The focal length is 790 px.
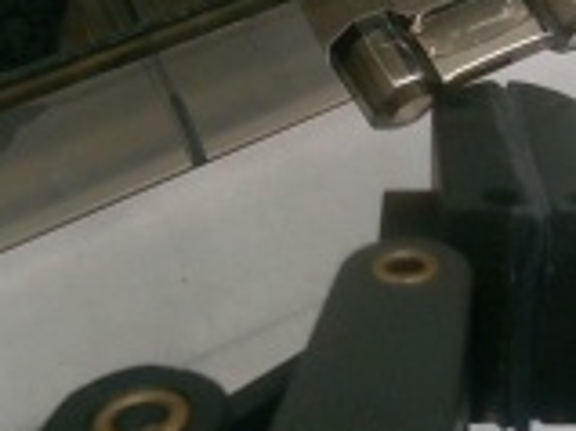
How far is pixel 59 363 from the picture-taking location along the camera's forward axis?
16.7 centimetres

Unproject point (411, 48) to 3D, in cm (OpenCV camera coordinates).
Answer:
(1.7, -2.2, 10.5)

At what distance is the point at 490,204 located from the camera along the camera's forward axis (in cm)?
8.6

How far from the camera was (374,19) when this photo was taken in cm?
10.4

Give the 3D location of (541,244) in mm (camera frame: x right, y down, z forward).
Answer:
(28, 3, 85)

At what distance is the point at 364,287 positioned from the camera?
7.9 cm

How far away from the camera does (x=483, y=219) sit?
86 millimetres

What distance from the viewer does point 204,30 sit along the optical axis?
0.093 m

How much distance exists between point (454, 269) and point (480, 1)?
0.151 feet

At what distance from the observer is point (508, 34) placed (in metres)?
0.108

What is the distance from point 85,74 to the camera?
0.301 feet

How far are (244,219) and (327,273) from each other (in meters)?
0.022

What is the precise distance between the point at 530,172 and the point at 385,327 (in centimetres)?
3.3

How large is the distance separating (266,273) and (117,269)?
0.031 meters

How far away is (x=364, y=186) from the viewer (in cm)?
17.7

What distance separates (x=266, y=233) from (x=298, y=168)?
0.056 ft

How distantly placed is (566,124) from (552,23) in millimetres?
15

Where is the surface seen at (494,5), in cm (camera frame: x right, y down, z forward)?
(2.9, -3.0, 10.8)
